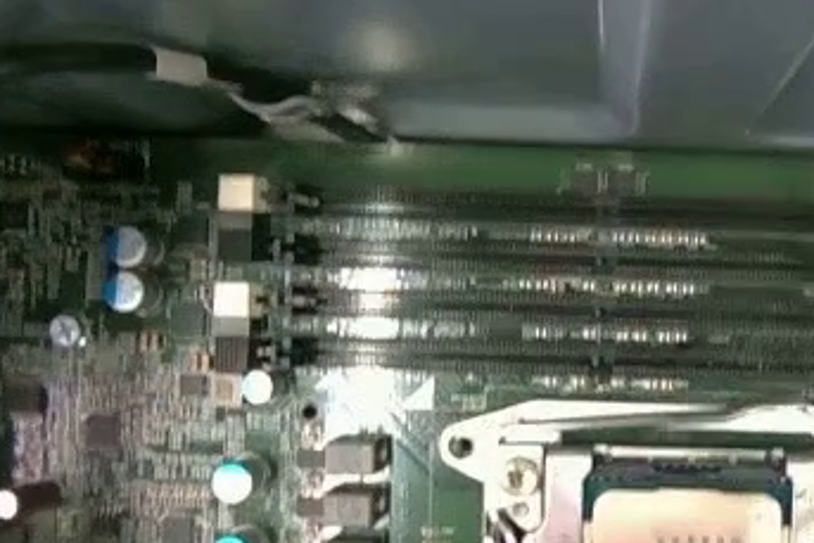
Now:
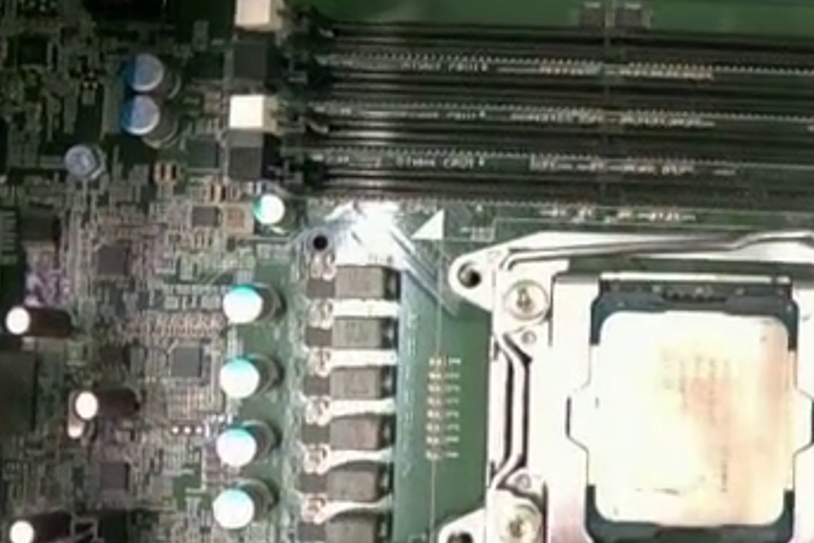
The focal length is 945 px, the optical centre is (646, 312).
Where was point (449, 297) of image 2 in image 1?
[440, 466]
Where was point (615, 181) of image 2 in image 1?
[608, 349]
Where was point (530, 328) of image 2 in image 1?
[522, 501]
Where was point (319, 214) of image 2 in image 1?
[308, 383]
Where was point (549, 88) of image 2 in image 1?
[540, 257]
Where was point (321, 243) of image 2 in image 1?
[311, 412]
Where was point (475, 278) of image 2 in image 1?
[466, 448]
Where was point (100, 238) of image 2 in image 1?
[88, 407]
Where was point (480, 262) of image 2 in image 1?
[471, 431]
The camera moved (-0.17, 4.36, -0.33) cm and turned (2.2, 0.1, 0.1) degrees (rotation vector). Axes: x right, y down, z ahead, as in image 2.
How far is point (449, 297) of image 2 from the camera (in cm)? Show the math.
Same point in image 1: (440, 466)
Lens distortion: small
With the camera's turn undone = (440, 466) rotated by (-2.2, -0.1, -0.1) degrees = (437, 504)
Disparity in y = 504 − 297 = 207 px
Pixels from centre = 504 − 312 = 192 px
Depth = (focal length × move down − pixels from centre × move ahead) ÷ disparity = (945 × 4.36 − 192 × (-0.33)) ÷ 207 = (4120.2 − (-63.36)) ÷ 207 = 4183.56 ÷ 207 = 20.2 cm
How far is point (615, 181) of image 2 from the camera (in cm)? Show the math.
Same point in image 1: (608, 349)
Lens distortion: small
With the camera's turn undone = (608, 349) rotated by (-2.2, -0.1, -0.1) degrees = (606, 385)
Disparity in y = 385 − 181 = 204 px
Pixels from centre = 385 − 312 = 73 px
Depth = (focal length × move down − pixels from centre × move ahead) ÷ disparity = (945 × 4.36 − 73 × (-0.33)) ÷ 204 = (4120.2 − (-24.09)) ÷ 204 = 4144.29 ÷ 204 = 20.3 cm
